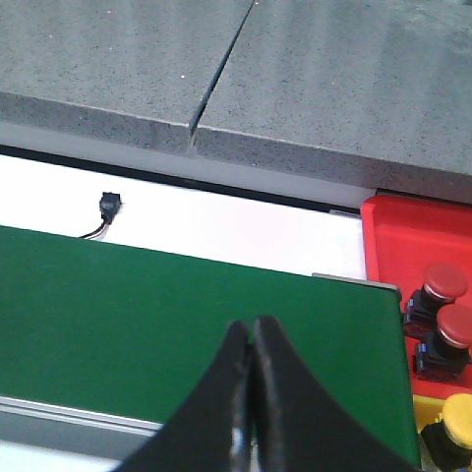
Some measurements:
Input: Jaw opening for the red button near [443, 279]?
Output: about 35 millimeters
Input: which one closer to camera, the red button near [443, 279] or the red tray?
Output: the red button
